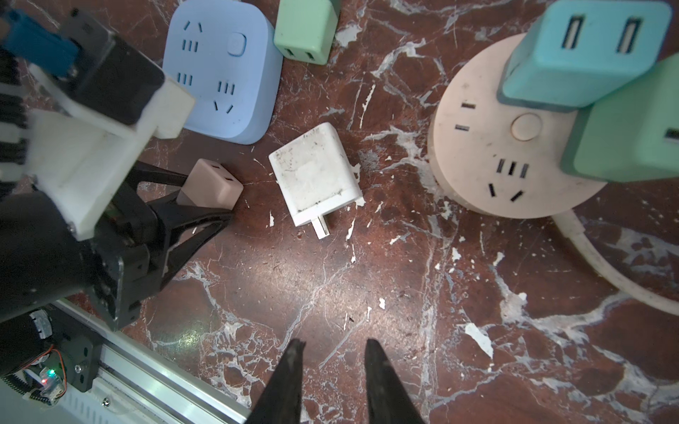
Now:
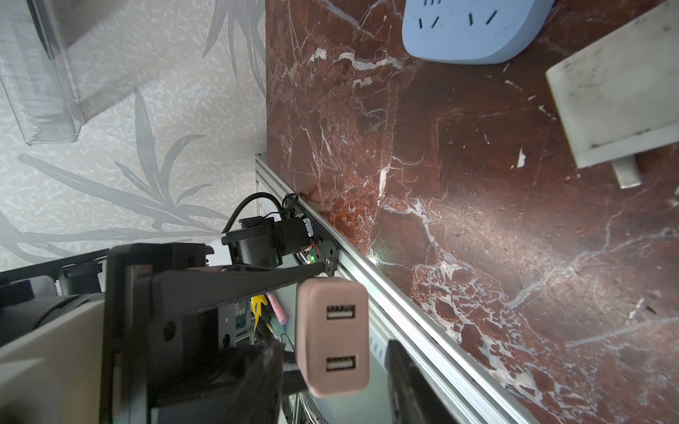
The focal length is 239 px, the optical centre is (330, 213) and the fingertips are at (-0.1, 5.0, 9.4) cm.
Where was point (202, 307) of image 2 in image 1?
out of view
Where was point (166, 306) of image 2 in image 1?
out of view
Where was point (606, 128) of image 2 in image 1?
[302, 199]
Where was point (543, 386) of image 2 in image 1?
[312, 412]
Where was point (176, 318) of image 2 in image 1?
out of view
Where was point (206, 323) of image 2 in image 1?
out of view
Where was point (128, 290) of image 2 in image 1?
out of view
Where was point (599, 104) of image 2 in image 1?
[297, 183]
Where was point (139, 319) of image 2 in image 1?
out of view
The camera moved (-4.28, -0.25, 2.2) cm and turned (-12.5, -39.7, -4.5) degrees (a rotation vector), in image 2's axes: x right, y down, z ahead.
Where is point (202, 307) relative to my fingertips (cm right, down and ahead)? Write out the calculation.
Match in image 1: out of view, so can't triangulate
Depth ≈ 11.2 cm
Right of the camera ≈ -6.0 cm
Down from the camera ≈ 4.1 cm
From the fingertips = (right, down, depth) − fingertips = (-6.0, 4.1, 11.2) − (-0.1, 5.0, 9.4) = (-5.9, -0.9, 1.8) cm
Would the fingertips close on that exact spot? no
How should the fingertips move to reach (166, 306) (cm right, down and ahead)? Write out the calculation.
Match in image 1: out of view, so can't triangulate
Depth ≈ 11.0 cm
Right of the camera ≈ -7.5 cm
Down from the camera ≈ 4.0 cm
From the fingertips = (right, down, depth) − fingertips = (-7.5, 4.0, 11.0) − (-0.1, 5.0, 9.4) = (-7.4, -1.0, 1.6) cm
Would the fingertips close on that exact spot? no
